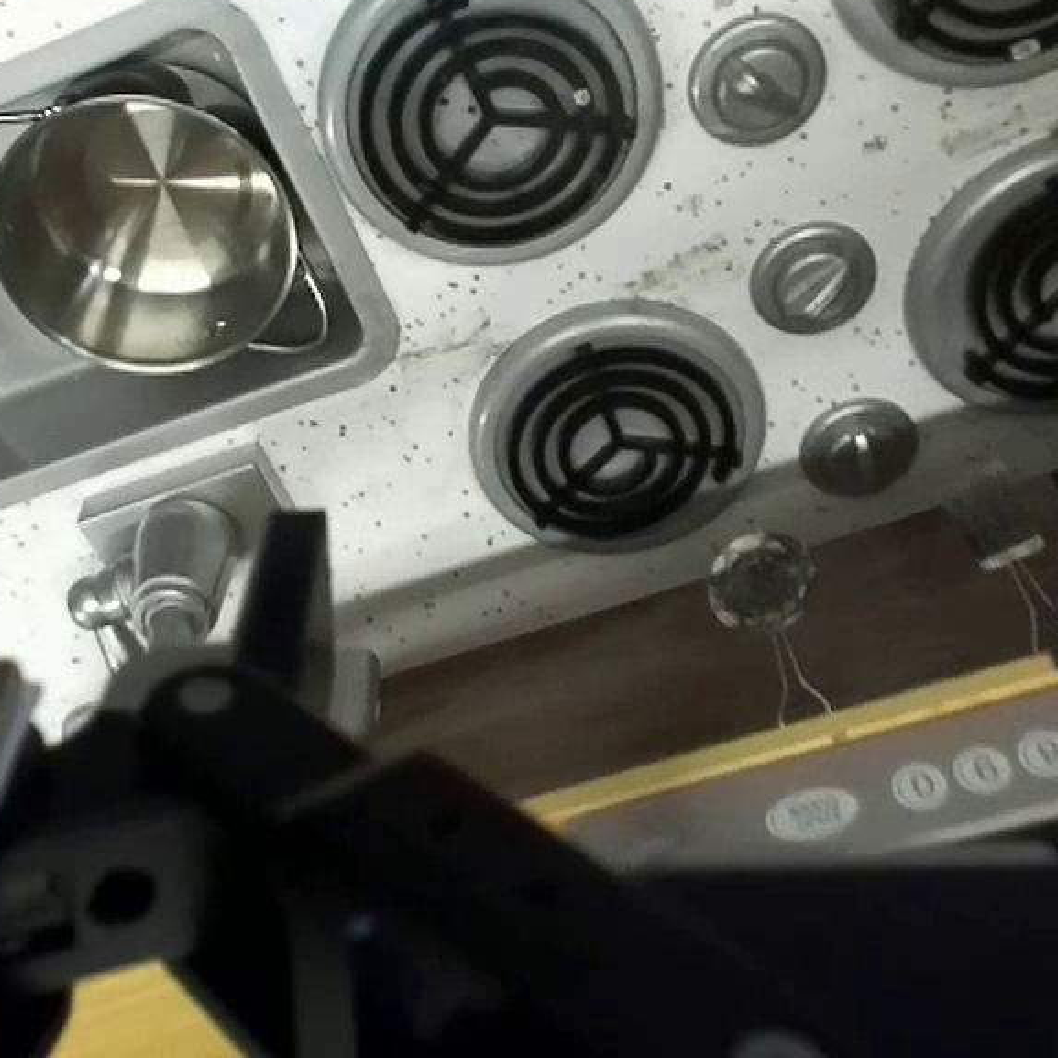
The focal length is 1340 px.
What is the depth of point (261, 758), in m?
0.105
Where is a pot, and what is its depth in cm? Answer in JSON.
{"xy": [142, 233], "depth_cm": 57.2}
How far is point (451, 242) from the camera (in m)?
0.533
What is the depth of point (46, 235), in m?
0.570
